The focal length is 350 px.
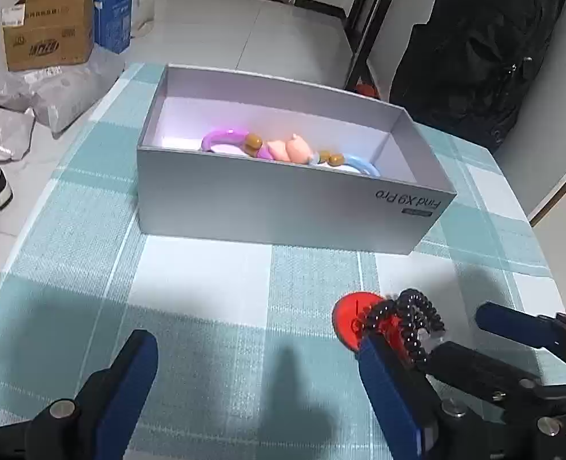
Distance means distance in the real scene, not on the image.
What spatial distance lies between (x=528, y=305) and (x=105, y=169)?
34.7 centimetres

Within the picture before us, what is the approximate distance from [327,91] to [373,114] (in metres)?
0.042

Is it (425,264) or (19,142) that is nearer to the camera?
(425,264)

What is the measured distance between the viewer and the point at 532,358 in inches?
8.17

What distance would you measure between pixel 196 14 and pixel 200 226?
72.76 inches

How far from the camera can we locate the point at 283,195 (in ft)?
0.597

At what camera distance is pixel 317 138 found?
267 mm

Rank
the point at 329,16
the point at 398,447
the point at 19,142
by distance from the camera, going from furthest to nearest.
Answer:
1. the point at 329,16
2. the point at 19,142
3. the point at 398,447

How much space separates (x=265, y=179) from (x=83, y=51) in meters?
0.977

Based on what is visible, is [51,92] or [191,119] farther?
[51,92]

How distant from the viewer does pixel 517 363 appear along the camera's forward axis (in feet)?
0.662

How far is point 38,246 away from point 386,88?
1247mm

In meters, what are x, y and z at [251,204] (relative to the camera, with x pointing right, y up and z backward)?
(-0.016, 0.013, -0.185)

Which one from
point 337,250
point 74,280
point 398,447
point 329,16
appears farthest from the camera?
point 329,16

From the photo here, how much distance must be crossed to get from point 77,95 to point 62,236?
85.0 centimetres

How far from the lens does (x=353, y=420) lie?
0.155m

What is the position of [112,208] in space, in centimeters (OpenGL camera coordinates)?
(-10.3, 1.4, -19.8)

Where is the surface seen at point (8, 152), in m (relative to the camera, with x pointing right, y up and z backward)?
(-0.684, 0.210, -0.674)

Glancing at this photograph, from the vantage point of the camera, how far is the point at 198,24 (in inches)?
58.27

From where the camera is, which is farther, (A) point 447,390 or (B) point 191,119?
(B) point 191,119

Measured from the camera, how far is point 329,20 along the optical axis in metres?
2.026

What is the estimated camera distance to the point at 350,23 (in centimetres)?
188.2

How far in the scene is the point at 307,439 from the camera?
5.68 inches
